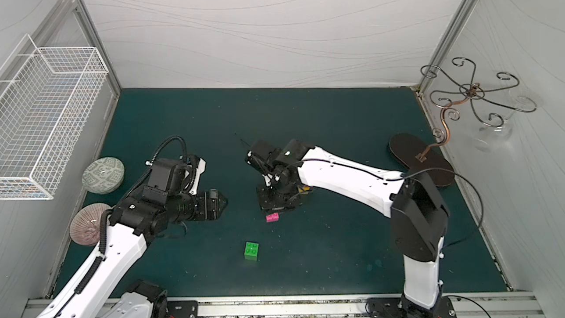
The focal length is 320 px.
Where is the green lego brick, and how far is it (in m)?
(251, 250), 0.819 m
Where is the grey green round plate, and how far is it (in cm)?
(104, 175), 98.1 cm
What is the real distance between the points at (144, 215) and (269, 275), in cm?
41.8
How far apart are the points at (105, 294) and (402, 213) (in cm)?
44.9
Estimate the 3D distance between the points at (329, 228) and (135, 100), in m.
0.826
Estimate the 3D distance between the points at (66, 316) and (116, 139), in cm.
73.6
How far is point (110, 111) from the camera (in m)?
1.218
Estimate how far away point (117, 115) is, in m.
1.171
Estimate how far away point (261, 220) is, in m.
0.910
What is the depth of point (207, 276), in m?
0.814
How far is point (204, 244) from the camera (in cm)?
85.5
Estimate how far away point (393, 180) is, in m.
0.517
